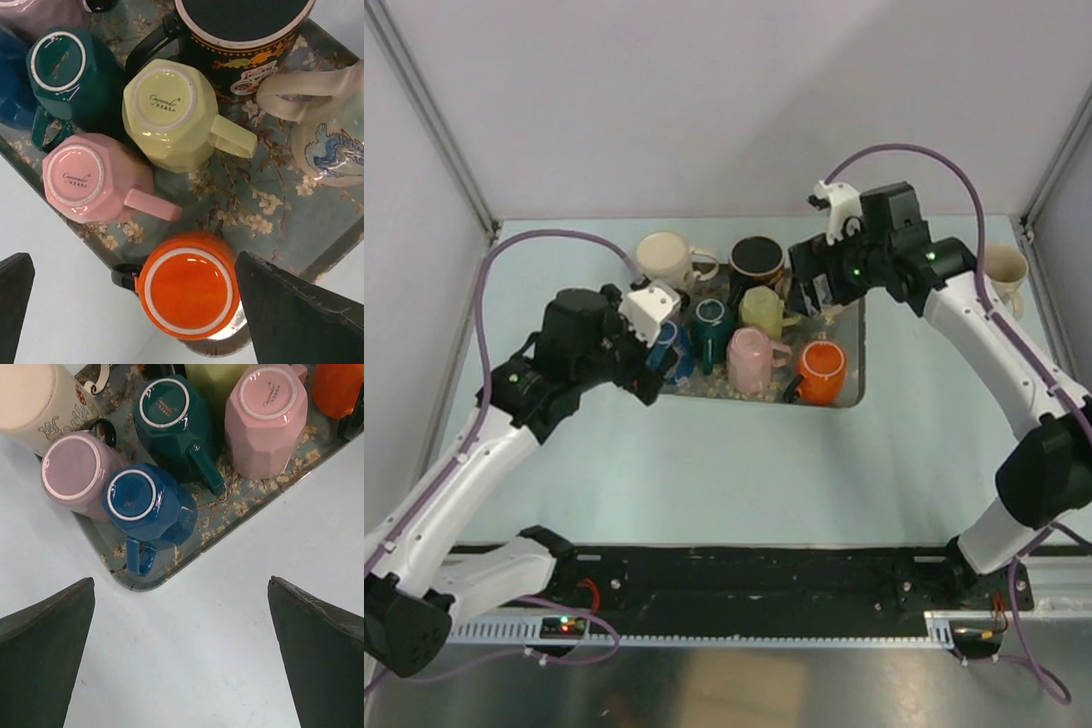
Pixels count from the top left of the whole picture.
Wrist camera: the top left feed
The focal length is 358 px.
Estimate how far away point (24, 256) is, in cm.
14.0
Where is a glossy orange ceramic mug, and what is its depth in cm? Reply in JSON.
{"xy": [186, 285], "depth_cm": 28.8}
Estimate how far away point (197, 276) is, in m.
0.285
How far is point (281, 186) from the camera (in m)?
0.349
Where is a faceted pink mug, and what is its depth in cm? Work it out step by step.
Position in the image: (87, 176)
Opposite edges: (109, 137), (112, 220)
Size in pixels = sqrt((112 - 109)**2 + (220 - 137)**2) = 83 px
True size ~ 6.8 cm
Depth = focal length * true size / size in pixels = 358 * 6.8 / 83 = 29.3 cm
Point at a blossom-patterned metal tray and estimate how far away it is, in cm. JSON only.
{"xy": [242, 204], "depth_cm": 35.7}
